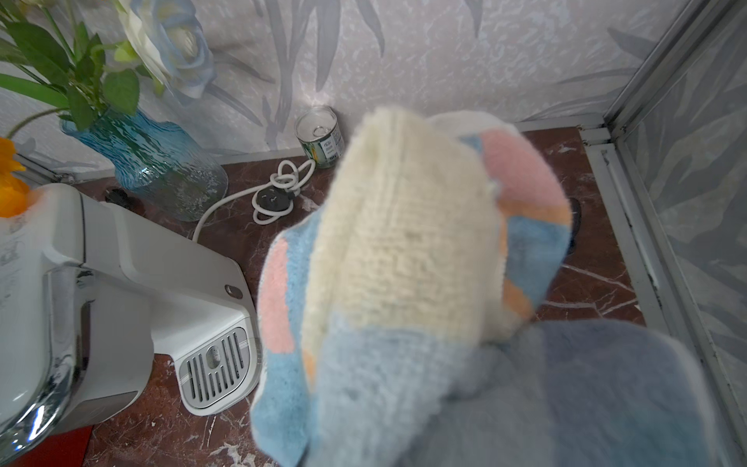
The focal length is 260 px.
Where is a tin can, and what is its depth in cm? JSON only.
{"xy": [317, 129], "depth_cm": 43.9}
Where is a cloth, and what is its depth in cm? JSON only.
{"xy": [403, 286], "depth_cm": 4.4}
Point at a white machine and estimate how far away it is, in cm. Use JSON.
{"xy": [113, 290], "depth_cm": 22.3}
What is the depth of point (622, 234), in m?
0.36
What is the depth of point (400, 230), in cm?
4.4
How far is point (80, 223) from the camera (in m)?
0.22
